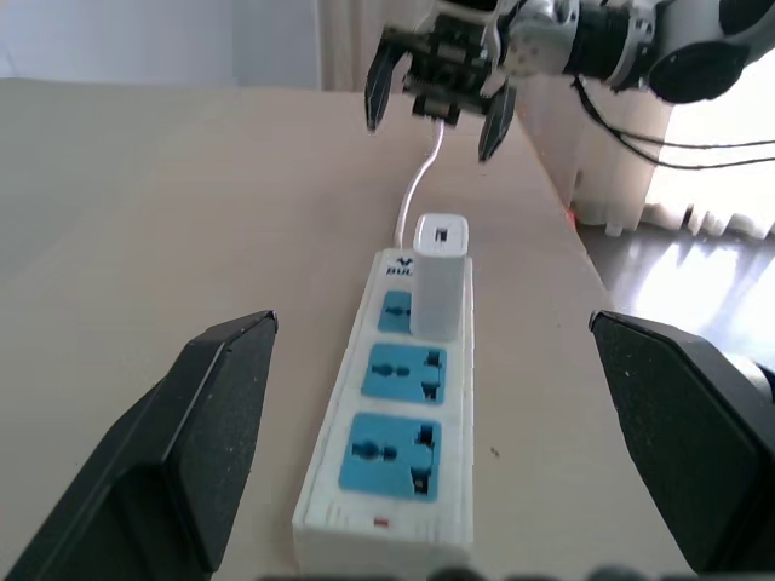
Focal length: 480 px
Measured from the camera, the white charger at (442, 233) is 21.4 centimeters away.
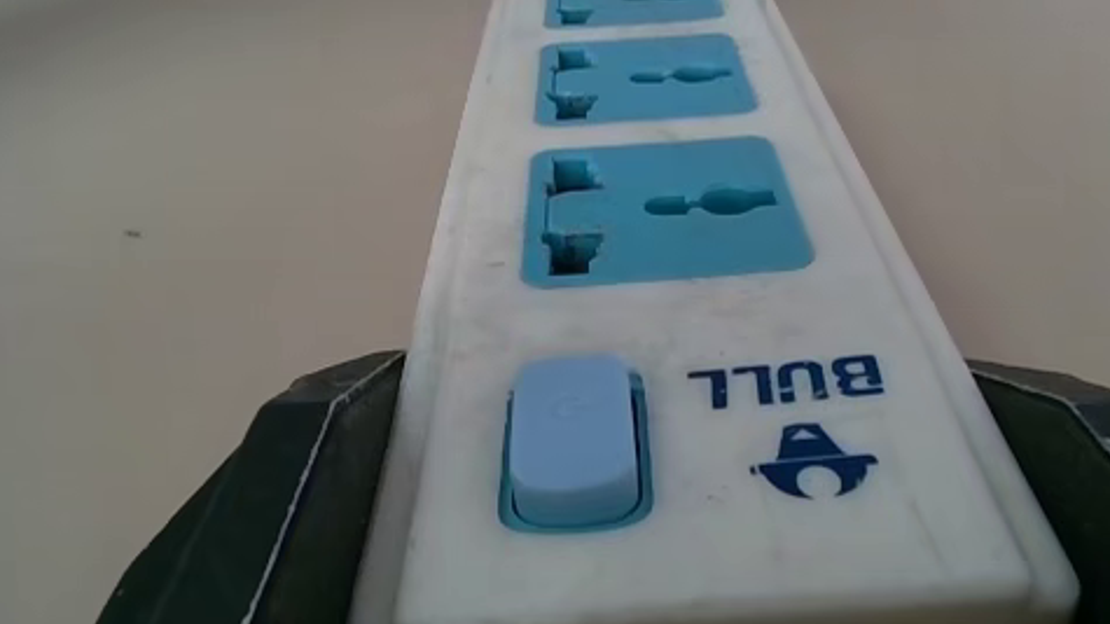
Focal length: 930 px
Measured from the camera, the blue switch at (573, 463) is 7.2 centimeters away.
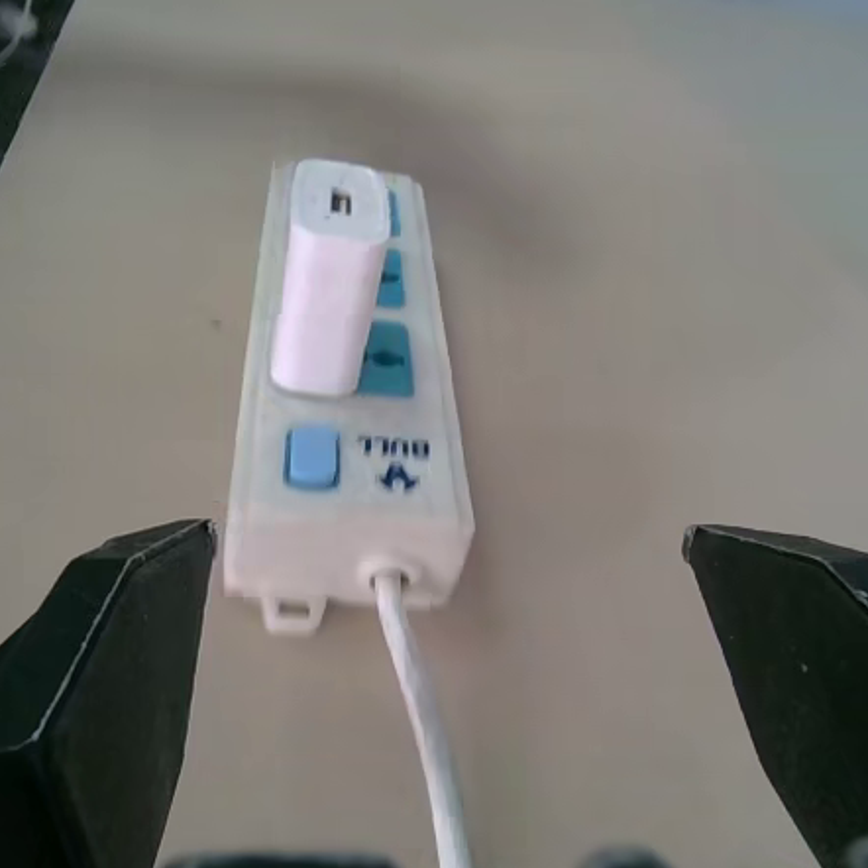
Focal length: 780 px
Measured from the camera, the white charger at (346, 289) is 17.4 centimeters away.
